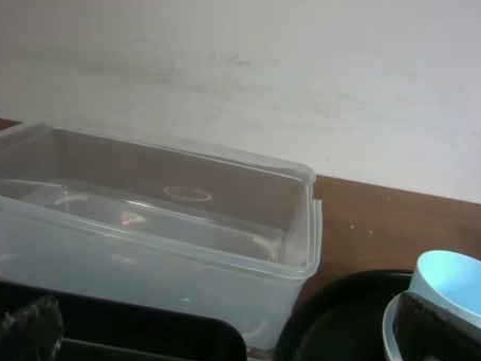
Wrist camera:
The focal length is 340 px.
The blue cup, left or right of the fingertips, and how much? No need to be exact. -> 20 centimetres to the right, roughly.
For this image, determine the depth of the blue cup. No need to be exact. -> Estimated at 30 centimetres.
